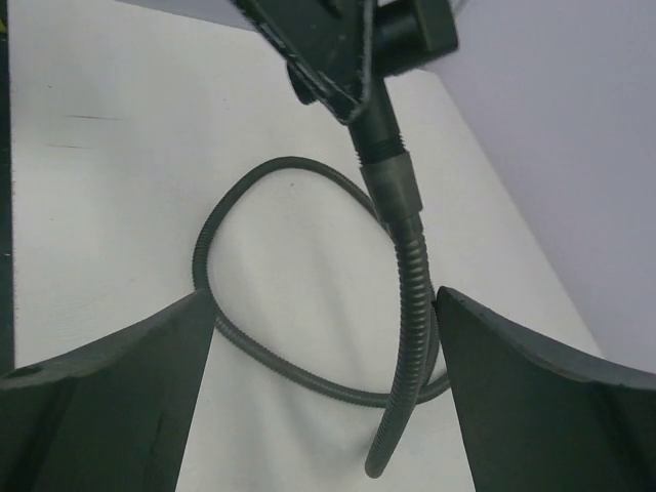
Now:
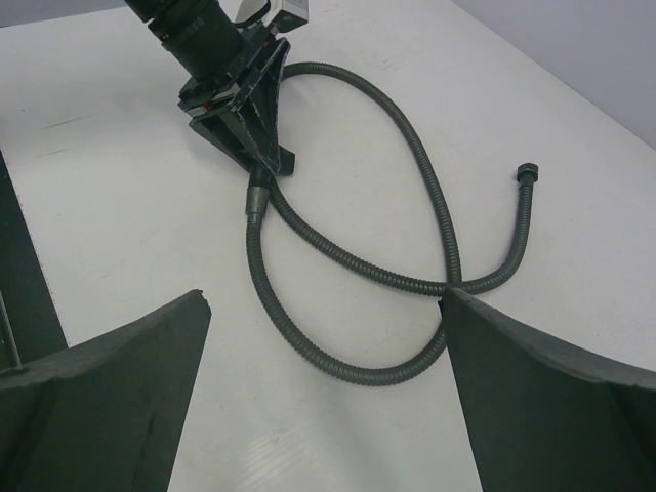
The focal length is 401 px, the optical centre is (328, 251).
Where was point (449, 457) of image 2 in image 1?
out of view
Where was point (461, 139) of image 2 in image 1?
[448, 275]
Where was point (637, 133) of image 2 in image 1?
[580, 317]
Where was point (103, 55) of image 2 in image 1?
[151, 60]
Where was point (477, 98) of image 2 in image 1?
[469, 239]
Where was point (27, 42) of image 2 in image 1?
[78, 14]
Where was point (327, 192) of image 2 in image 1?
[323, 288]
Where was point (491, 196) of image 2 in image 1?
hidden
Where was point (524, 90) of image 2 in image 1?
[507, 245]
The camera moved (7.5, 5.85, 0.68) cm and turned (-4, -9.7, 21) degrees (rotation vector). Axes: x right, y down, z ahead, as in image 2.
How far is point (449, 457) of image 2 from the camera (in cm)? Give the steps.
Same point in image 1: out of view, so can't triangulate
Depth ≈ 29.3 cm
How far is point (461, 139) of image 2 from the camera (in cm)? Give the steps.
Same point in image 1: (448, 275)
Lens distortion: small
Corrected for the turn = (448, 275) rotated by (4, 9.7, -21) degrees = (521, 188)
Parallax in x = 521 − 461 = 60 px
Pixels from centre = 521 − 328 = 193 px
Depth = (focal length × move right − pixels from centre × move ahead) / parallax = (401 × 7.5 − 193 × 0.68) / 60 = (3007.5 − 131.24) / 60 = 2876.26 / 60 = 47.9 cm
